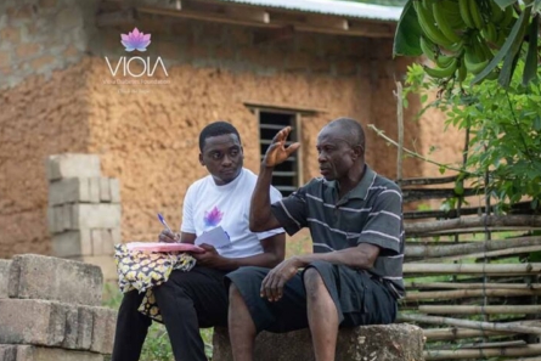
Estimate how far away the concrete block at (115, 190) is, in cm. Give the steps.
Opposite edges: (114, 178), (116, 203)
True size ≈ 21.9 cm
Size in the image = √((116 − 114)² + (203 − 178)²) = 25 px
Focal length ≈ 1210 px
Depth = focal length × true size / size in the image = 1210 × 21.9 / 25 = 1060.0 cm
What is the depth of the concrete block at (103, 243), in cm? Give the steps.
Opposite edges: (102, 228), (102, 255)
True size ≈ 23.1 cm
Size in the image = 255 − 228 = 27 px
Depth = focal length × true size / size in the image = 1210 × 23.1 / 27 = 1035.2 cm
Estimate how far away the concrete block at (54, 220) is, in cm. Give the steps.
Opposite edges: (55, 206), (55, 233)
True size ≈ 23.9 cm
Size in the image = 233 − 206 = 27 px
Depth = focal length × true size / size in the image = 1210 × 23.9 / 27 = 1071.1 cm
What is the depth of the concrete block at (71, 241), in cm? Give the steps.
Opposite edges: (51, 246), (91, 242)
True size ≈ 34.9 cm
Size in the image = √((91 − 51)² + (246 − 242)²) = 40 px
Depth = focal length × true size / size in the image = 1210 × 34.9 / 40 = 1055.7 cm
